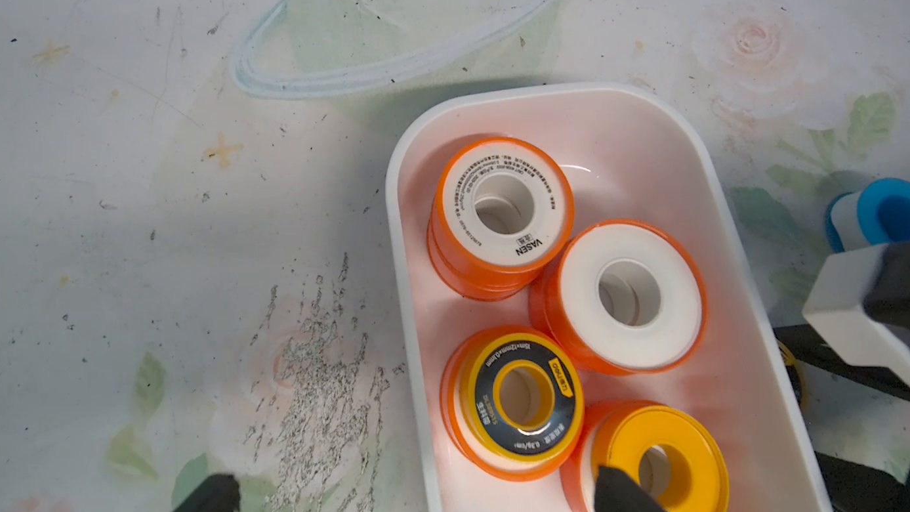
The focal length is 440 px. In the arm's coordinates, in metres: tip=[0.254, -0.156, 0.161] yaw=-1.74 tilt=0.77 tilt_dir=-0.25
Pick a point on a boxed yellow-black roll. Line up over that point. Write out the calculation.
Boxed yellow-black roll: pixel (523, 394)
Spot straight below the gripper: (391, 411)
Error right in the picture ≈ 0.064 m
Error up in the picture ≈ 0.010 m
Picture right, in the arm's axes = (cos(yaw), sin(yaw)) = (cos(-1.74), sin(-1.74)) = (-0.168, -0.986)
Picture up, in the arm's axes = (-sin(yaw), cos(yaw)) = (0.986, -0.168)
Move = error right · picture right + error up · picture up = 0.064 · (-0.168, -0.986) + 0.010 · (0.986, -0.168) = (-0.001, -0.065) m
Goal = tip + move = (0.254, -0.156) + (-0.001, -0.065) = (0.253, -0.221) m
Distance to move = √((-0.001)² + (-0.065)²) = 0.065 m
Already lined up (within 0.02 m)? 0.065 ≥ 0.02, so no
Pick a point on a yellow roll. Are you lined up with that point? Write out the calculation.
Yellow roll: pixel (666, 459)
Spot straight below the gripper: (391, 411)
Error right in the picture ≈ 0.136 m
Error up in the picture ≈ -0.019 m
Picture right, in the arm's axes = (cos(yaw), sin(yaw)) = (cos(-1.74), sin(-1.74)) = (-0.168, -0.986)
Picture up, in the arm's axes = (-sin(yaw), cos(yaw)) = (0.986, -0.168)
Move = error right · picture right + error up · picture up = 0.136 · (-0.168, -0.986) + (-0.019) · (0.986, -0.168) = (-0.042, -0.131) m
Goal = tip + move = (0.254, -0.156) + (-0.042, -0.131) = (0.212, -0.287) m
Distance to move = √((-0.042)² + (-0.131)²) = 0.138 m
Lined up (within 0.02 m)? 0.138 ≥ 0.02, so no
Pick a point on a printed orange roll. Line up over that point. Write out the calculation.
Printed orange roll: pixel (503, 207)
Spot straight below the gripper: (391, 411)
Error right in the picture ≈ 0.060 m
Error up in the picture ≈ 0.101 m
Picture right, in the arm's axes = (cos(yaw), sin(yaw)) = (cos(-1.74), sin(-1.74)) = (-0.168, -0.986)
Picture up, in the arm's axes = (-sin(yaw), cos(yaw)) = (0.986, -0.168)
Move = error right · picture right + error up · picture up = 0.060 · (-0.168, -0.986) + 0.101 · (0.986, -0.168) = (0.090, -0.076) m
Goal = tip + move = (0.254, -0.156) + (0.090, -0.076) = (0.344, -0.232) m
Distance to move = √(0.090² + (-0.076)²) = 0.118 m
Already lined up (within 0.02 m)? 0.118 ≥ 0.02, so no
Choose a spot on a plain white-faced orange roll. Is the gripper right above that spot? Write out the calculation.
Plain white-faced orange roll: pixel (628, 293)
Spot straight below the gripper: (391, 411)
Error right in the picture ≈ 0.129 m
Error up in the picture ≈ 0.059 m
Picture right, in the arm's axes = (cos(yaw), sin(yaw)) = (cos(-1.74), sin(-1.74)) = (-0.168, -0.986)
Picture up, in the arm's axes = (-sin(yaw), cos(yaw)) = (0.986, -0.168)
Move = error right · picture right + error up · picture up = 0.129 · (-0.168, -0.986) + 0.059 · (0.986, -0.168) = (0.037, -0.137) m
Goal = tip + move = (0.254, -0.156) + (0.037, -0.137) = (0.291, -0.293) m
Distance to move = √(0.037² + (-0.137)²) = 0.142 m
Lined up (within 0.02 m)? 0.142 ≥ 0.02, so no
